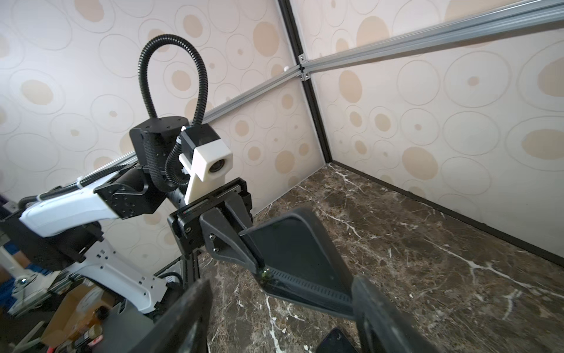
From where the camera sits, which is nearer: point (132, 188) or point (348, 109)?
point (132, 188)

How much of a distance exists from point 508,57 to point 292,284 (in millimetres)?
492

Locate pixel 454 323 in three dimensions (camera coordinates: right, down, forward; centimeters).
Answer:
(32.5, 26.3, 37.2)

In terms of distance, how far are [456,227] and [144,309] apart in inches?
31.21

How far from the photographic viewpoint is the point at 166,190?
273mm

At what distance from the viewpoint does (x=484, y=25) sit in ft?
1.062

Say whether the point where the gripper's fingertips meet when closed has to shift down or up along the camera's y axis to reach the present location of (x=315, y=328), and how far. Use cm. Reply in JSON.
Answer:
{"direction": "down", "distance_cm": 27.7}

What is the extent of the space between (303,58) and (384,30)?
0.360 metres

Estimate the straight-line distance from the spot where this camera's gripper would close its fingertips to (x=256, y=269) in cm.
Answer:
11.6

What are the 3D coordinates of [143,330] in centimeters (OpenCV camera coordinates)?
(-43.1, 45.3, 61.5)

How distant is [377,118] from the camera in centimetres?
64.6

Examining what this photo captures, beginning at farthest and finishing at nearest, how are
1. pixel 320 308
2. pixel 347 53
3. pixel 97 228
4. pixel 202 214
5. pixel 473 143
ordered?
pixel 347 53 → pixel 473 143 → pixel 97 228 → pixel 202 214 → pixel 320 308

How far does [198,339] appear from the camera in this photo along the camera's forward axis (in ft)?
0.265

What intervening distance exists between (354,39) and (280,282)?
2.068ft

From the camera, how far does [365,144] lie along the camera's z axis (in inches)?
29.55

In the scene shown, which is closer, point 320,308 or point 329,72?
point 320,308

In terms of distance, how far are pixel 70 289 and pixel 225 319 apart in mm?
787

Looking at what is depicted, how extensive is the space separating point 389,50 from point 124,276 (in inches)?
30.48

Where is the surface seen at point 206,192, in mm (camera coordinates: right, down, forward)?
(-92, 20, 239)

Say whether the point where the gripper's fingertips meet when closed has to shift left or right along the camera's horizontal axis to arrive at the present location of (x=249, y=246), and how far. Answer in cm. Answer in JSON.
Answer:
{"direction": "left", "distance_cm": 3.3}

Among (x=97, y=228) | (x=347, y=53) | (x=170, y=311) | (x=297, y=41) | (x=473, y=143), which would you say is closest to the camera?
(x=170, y=311)

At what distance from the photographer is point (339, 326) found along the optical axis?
43.7 cm

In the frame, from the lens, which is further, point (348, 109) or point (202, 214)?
point (348, 109)

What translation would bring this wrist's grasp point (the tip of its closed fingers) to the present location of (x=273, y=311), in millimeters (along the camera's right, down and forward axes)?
(-22, 282, 420)

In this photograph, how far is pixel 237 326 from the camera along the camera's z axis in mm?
520

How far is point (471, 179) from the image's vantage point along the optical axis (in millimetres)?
489

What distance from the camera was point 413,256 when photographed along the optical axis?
489mm
